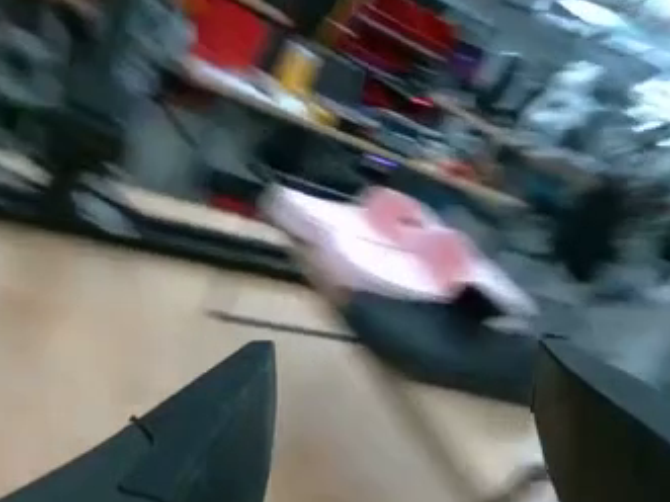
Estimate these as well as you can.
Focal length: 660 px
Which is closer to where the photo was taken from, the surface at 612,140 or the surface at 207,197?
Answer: the surface at 207,197
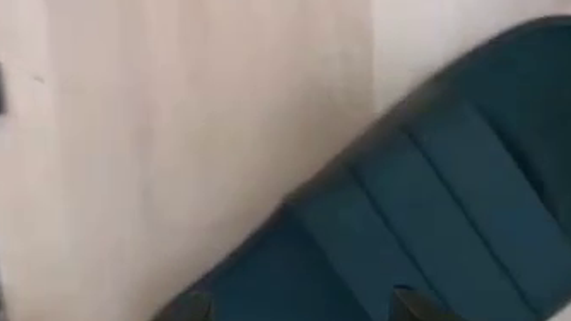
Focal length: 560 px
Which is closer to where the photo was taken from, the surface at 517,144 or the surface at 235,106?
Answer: the surface at 517,144
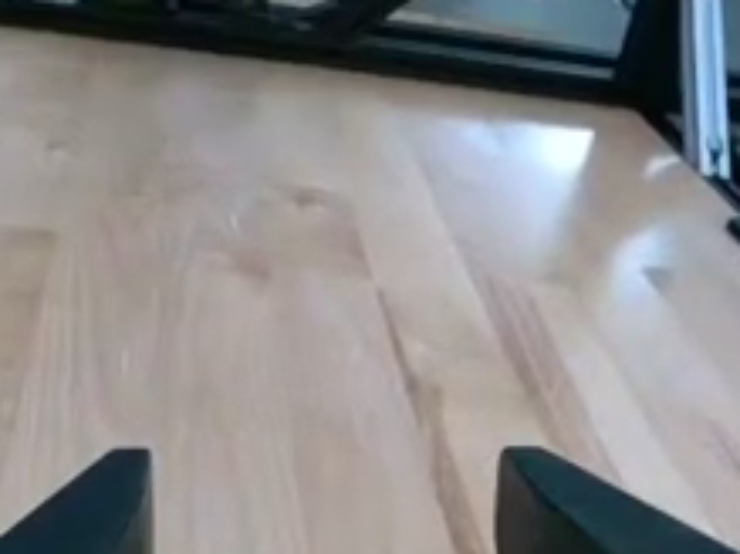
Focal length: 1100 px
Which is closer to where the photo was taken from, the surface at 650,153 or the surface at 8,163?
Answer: the surface at 8,163
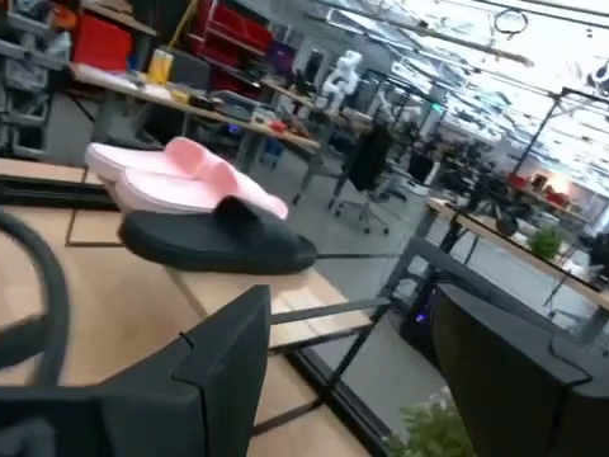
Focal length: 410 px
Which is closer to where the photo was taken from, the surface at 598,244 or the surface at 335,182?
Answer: the surface at 598,244
